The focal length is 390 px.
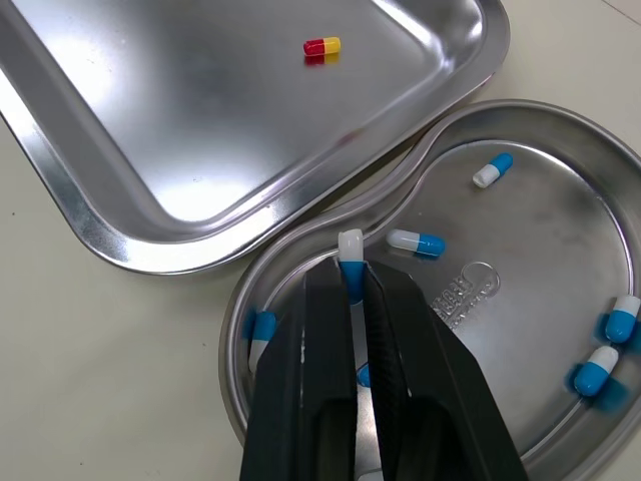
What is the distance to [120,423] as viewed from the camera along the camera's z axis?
13.5 centimetres

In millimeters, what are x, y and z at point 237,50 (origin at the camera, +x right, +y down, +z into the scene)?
(-43, -98, 199)

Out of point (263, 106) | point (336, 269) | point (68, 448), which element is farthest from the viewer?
point (263, 106)

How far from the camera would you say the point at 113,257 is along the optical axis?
0.436 feet

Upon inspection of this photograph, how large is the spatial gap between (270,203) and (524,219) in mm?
107

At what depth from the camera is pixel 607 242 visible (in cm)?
15.8

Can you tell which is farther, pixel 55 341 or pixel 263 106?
pixel 263 106

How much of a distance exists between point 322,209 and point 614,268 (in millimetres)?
119

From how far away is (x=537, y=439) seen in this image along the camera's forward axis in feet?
0.425

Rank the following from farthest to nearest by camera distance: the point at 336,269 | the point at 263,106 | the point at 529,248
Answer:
the point at 263,106, the point at 529,248, the point at 336,269

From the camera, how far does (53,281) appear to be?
0.154 metres

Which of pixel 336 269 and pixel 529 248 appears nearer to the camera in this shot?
pixel 336 269

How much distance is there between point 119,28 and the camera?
0.204 metres

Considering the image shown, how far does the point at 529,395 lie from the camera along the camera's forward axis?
0.449 ft

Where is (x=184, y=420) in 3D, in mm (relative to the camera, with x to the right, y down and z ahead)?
(-48, 62, 135)

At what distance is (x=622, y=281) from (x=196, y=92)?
0.203 metres

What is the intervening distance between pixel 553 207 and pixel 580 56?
8.8 centimetres

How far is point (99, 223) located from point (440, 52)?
0.172 meters

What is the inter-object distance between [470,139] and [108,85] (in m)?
0.174

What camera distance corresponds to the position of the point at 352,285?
4.12 inches

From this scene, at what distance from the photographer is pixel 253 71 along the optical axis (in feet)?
0.635

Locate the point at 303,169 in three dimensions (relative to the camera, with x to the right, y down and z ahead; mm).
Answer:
(-8, -31, 171)

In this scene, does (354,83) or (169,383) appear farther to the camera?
(354,83)
